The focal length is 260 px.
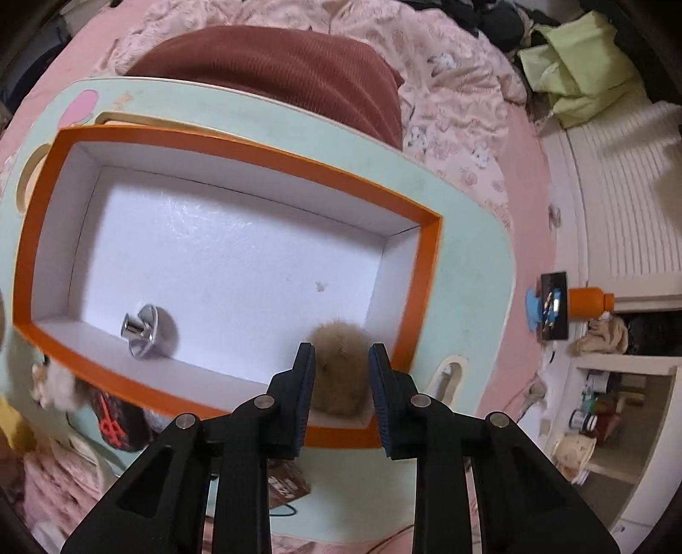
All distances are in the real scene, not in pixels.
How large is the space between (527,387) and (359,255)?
621mm

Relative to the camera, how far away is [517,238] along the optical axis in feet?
1.639

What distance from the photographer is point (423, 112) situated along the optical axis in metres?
0.394

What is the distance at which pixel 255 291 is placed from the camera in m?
0.156

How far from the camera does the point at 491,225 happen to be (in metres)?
0.208

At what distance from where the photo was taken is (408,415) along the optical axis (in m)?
0.075

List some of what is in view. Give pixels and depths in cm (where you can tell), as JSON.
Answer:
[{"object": "brown fur ball", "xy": [339, 375]}, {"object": "maroon cushion", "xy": [277, 73], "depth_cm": 15.1}, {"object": "shiny metal knob", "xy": [141, 333], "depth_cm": 12.7}, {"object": "box", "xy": [418, 281]}]

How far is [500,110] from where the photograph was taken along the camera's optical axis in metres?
0.391

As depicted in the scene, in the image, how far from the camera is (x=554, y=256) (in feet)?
1.815

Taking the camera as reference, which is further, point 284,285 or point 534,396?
point 534,396

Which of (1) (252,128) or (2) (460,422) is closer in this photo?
(2) (460,422)

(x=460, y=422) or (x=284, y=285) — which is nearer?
(x=460, y=422)

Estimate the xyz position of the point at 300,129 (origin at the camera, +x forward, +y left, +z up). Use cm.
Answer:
(15.7, 2.6, 10.7)

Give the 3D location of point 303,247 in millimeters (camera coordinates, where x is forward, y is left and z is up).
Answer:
(163, 21, 24)

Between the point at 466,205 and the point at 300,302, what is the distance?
16.1 cm

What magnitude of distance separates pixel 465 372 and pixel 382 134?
219 mm

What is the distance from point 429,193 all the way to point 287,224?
0.370ft

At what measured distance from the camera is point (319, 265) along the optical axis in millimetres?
167
